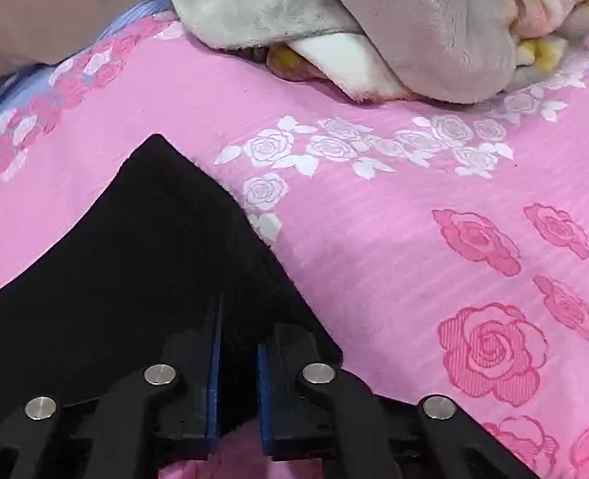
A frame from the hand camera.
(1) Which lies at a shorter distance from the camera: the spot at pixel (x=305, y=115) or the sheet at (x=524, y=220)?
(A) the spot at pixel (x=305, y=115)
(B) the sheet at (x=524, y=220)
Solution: (B)
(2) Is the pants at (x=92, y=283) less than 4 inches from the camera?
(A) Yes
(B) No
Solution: (B)
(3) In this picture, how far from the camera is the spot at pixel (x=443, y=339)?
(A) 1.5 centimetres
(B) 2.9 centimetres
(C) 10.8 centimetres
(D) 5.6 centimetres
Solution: (C)
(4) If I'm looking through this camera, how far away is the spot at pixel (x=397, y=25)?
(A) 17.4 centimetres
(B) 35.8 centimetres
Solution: (A)
